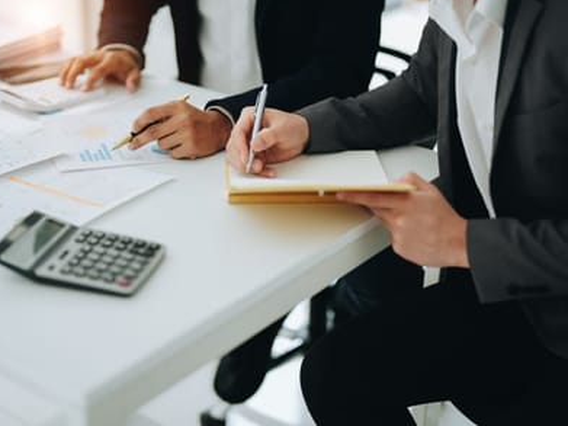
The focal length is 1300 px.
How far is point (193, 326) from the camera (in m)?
1.13
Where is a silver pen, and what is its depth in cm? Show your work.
Pixel: (257, 121)
Endpoints: (247, 172), (265, 83)
Apparent span = √((265 − 247)² + (172 − 83)²) = 91 px
Actual span ≈ 9.8 cm
Distance from the camera = focal length × actual span ÷ apparent span = 1300 × 9.8 ÷ 91 = 140.0 cm
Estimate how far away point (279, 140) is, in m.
1.40
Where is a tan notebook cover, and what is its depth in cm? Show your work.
Pixel: (313, 179)
Endpoints: (227, 188), (411, 186)
Apparent span = √((411 − 227)² + (188 − 186)²) = 184 px
Actual span ≈ 19.1 cm
Distance from the camera = focal length × actual span ÷ apparent span = 1300 × 19.1 ÷ 184 = 134.9 cm
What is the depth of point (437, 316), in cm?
139.0
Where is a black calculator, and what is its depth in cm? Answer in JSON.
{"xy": [77, 255], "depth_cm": 120.0}
